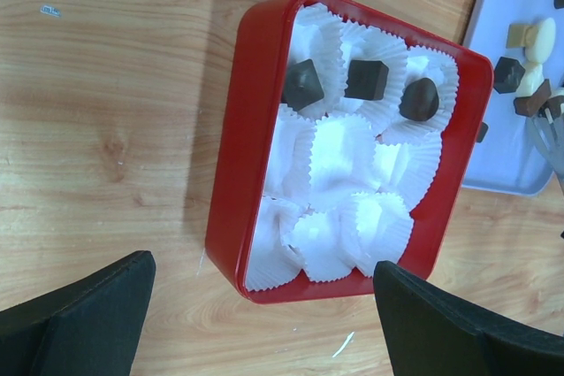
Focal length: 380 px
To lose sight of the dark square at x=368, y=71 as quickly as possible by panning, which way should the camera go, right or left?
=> Left.
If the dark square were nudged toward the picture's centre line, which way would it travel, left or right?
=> Left.
